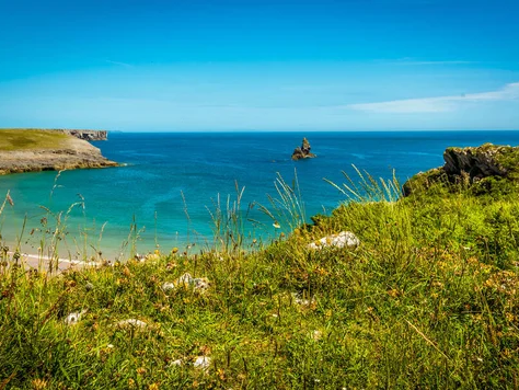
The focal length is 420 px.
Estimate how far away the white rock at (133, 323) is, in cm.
440.6
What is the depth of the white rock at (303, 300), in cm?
531.8
